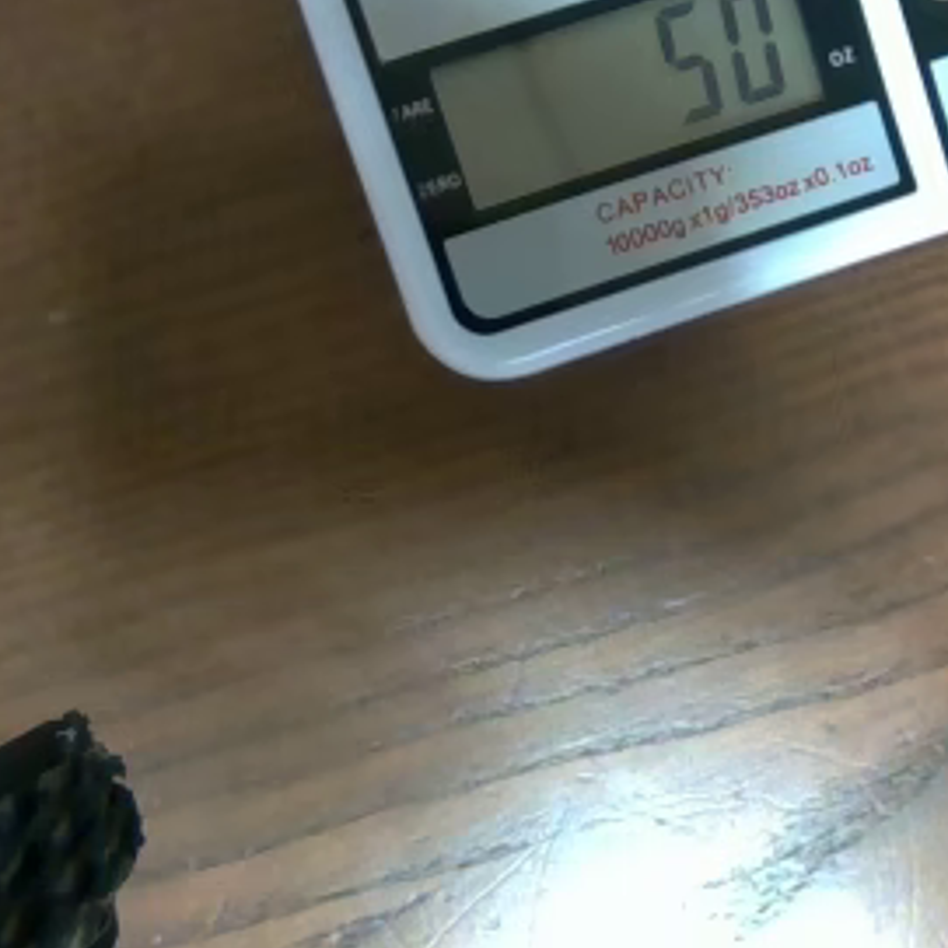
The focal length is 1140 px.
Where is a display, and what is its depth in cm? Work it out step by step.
Position in the image: (690, 64)
Endpoints: (452, 141), (801, 28)
Size in the image = √((801 − 452)² + (141 − 28)²) = 367 px
True size ≈ 5.0 cm
Depth = focal length × true size / size in the image = 1140 × 5.0 / 367 = 15.5 cm
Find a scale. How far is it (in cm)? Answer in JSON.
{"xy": [743, 22], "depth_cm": 15.5}
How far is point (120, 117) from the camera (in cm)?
16.3
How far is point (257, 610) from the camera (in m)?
0.16
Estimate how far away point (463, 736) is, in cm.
16.5
